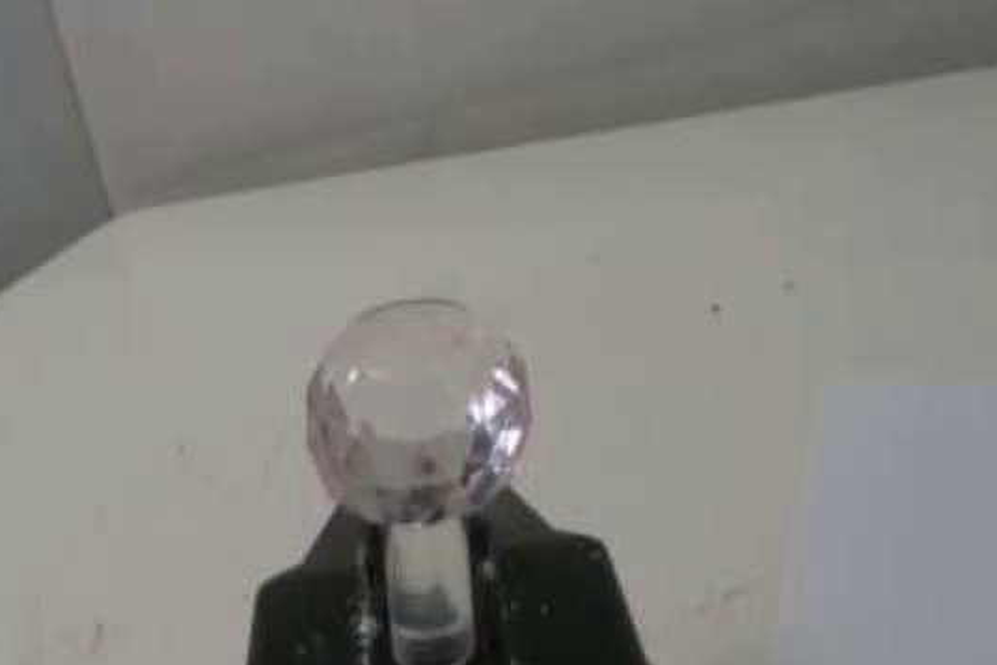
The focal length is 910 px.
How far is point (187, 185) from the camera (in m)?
0.667
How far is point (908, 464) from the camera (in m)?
0.219
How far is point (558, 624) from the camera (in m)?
0.103
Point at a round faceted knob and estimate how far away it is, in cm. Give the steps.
Position in the image: (416, 393)
Endpoints: (308, 412), (530, 412)
Span in pixels = 530 - 308 = 222 px
Physical span ≈ 2.7 cm
Depth = focal length × physical span / span in pixels = 910 × 2.7 / 222 = 11.1 cm
